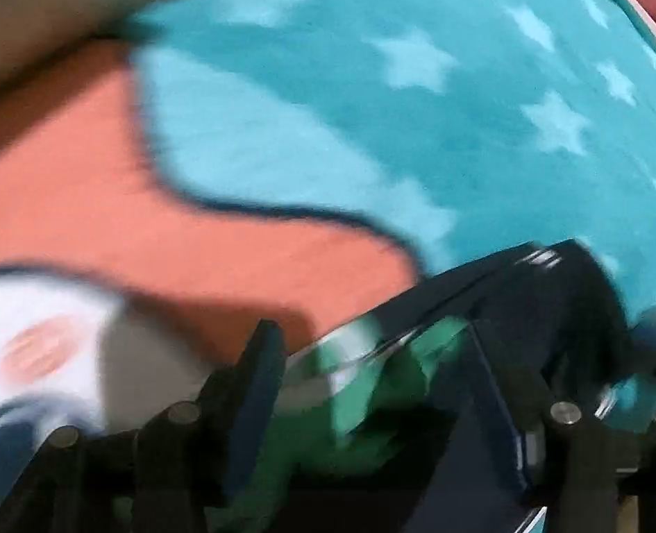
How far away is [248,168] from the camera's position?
0.20m

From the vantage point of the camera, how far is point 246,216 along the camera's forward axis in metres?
0.19

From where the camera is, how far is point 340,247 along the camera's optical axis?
0.20 meters

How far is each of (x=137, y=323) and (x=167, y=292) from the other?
0.02 metres

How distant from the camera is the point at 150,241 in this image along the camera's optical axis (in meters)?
0.18

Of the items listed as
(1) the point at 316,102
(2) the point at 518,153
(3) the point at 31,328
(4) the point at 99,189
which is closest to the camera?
(3) the point at 31,328

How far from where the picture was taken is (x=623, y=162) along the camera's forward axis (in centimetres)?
27.1

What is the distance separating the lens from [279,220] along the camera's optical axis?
195mm

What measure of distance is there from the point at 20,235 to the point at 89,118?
0.218 feet

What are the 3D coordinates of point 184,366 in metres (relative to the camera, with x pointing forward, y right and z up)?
(0.170, -0.061, -0.043)

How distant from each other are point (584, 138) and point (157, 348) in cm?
30.5

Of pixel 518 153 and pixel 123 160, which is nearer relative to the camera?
pixel 123 160

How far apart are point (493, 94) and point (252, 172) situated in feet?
0.55

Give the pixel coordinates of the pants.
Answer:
[434,453]

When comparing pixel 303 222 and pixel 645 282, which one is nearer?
pixel 303 222

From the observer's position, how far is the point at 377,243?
0.20 m

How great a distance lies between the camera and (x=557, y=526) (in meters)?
0.05

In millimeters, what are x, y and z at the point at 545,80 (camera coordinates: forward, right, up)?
(270, 164, 139)
